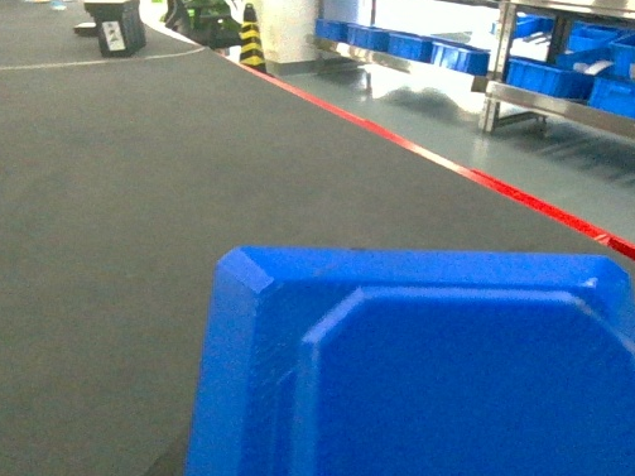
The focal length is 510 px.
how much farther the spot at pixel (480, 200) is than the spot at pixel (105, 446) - 0.324 metres
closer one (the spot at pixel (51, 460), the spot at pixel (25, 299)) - the spot at pixel (51, 460)
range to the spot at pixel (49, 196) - 0.643 metres
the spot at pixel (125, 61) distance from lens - 1.316 metres
